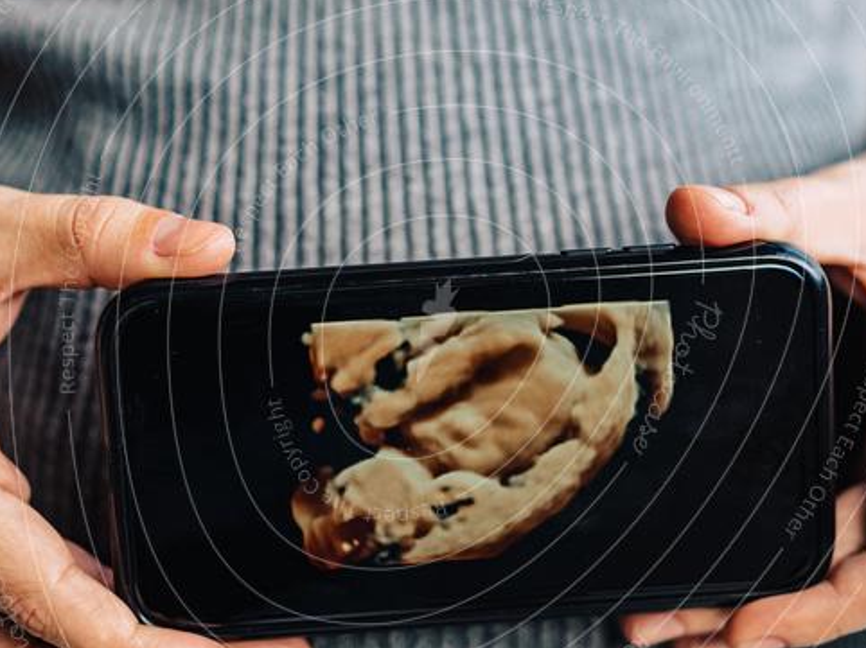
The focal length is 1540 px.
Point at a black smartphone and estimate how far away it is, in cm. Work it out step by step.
Position in the image: (469, 438)
Opposite edges: (108, 460), (830, 417)
Span in pixels = sqrt((830 - 108)^2 + (460 - 417)^2) = 723 px
Actual span: about 15.0 cm
Depth = focal length * actual span / span in pixels = 1540 * 15.0 / 723 = 32.0 cm
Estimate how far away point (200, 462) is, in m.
0.320
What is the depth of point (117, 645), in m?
0.330
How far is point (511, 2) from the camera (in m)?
0.341
